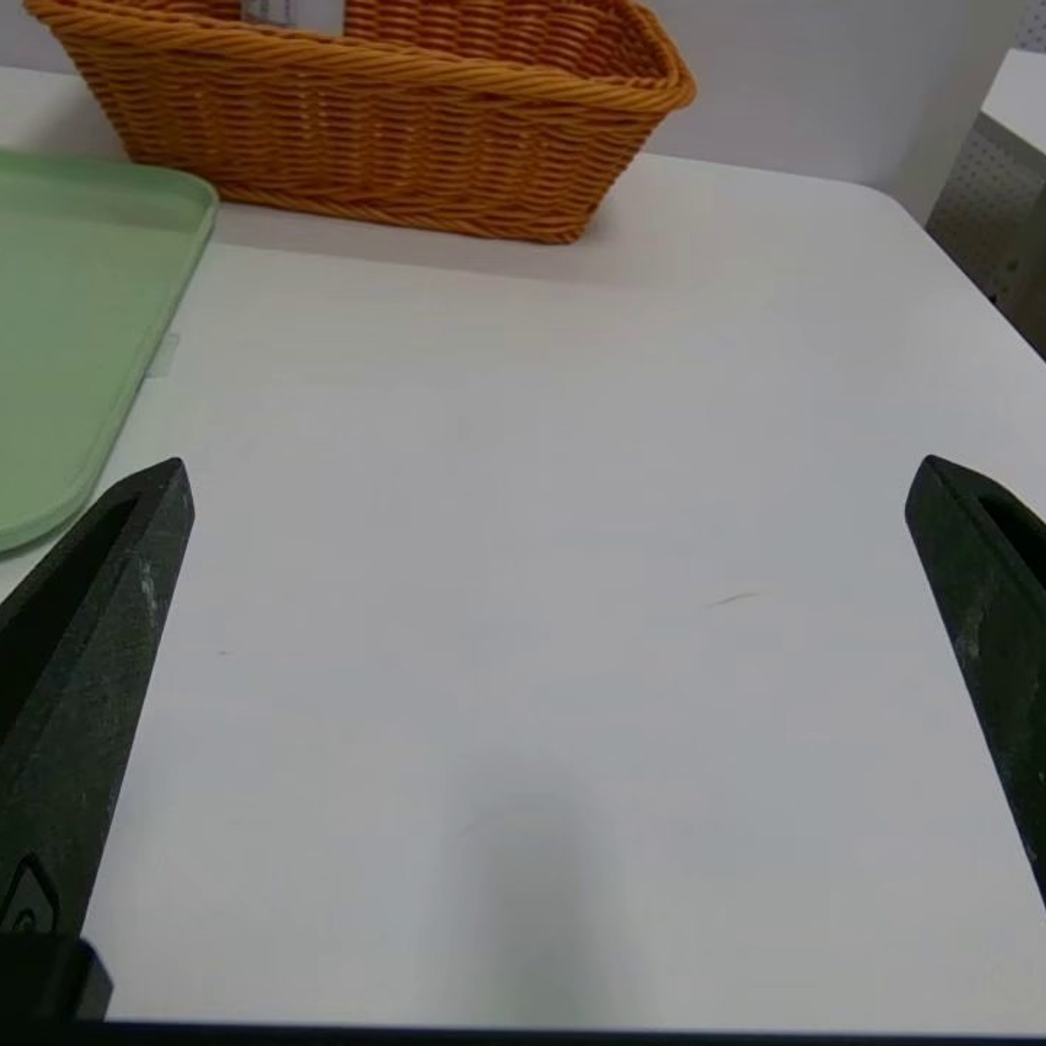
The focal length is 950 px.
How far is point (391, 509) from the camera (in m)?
0.304
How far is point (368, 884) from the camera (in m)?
0.207
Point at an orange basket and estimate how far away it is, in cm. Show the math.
Position in the image: (387, 115)
Opposite edges: (109, 122), (661, 122)
Apparent span = 661 - 109 = 552 px
Actual span ≈ 25.1 cm
Distance = focal length × actual span / apparent span = 950 × 25.1 / 552 = 43.2 cm
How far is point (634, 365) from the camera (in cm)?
39.3
